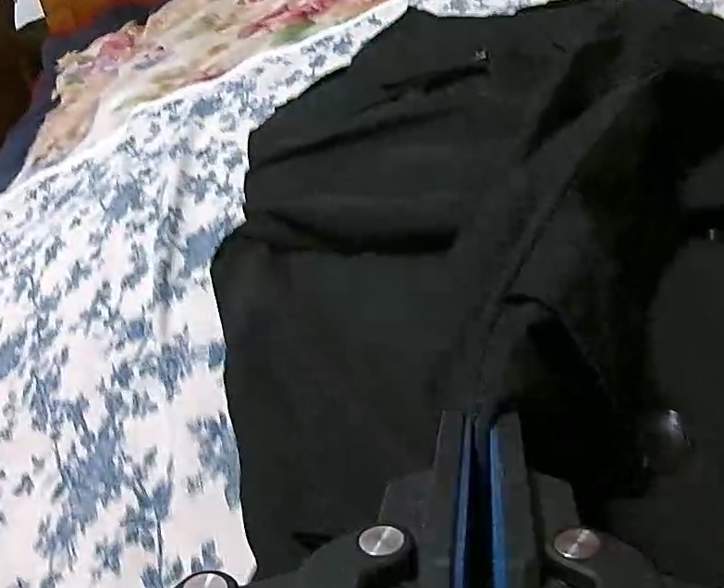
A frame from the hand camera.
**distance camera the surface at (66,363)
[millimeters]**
354 mm

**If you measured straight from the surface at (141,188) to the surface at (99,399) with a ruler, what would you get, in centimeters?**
26.7 cm

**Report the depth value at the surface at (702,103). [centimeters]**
24.4 cm

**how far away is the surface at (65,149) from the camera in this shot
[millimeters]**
797 mm

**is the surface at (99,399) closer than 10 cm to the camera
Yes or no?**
No

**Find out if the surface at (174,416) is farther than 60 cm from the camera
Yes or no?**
No

